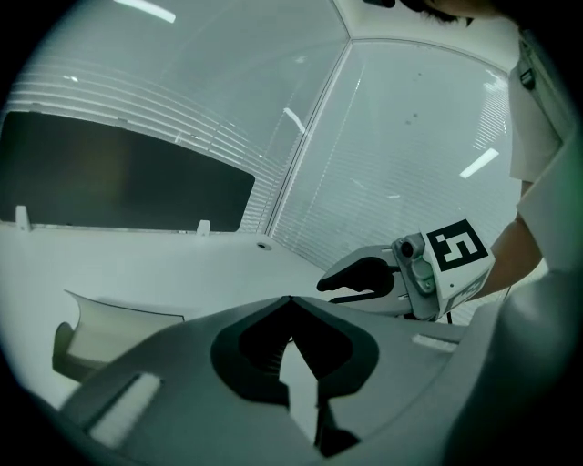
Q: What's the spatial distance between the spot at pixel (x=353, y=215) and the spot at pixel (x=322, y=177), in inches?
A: 8.7
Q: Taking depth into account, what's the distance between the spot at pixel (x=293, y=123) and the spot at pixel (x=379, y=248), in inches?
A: 24.9
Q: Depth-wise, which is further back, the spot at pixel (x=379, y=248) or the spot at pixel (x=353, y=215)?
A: spot at pixel (x=353, y=215)
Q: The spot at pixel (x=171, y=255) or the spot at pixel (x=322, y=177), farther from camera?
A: spot at pixel (x=322, y=177)
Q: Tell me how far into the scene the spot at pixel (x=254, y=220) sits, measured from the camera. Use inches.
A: 23.0
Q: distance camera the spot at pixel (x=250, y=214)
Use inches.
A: 21.8
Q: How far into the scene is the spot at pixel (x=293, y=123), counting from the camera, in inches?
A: 20.6
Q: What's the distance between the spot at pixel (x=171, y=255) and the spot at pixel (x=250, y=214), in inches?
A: 13.4
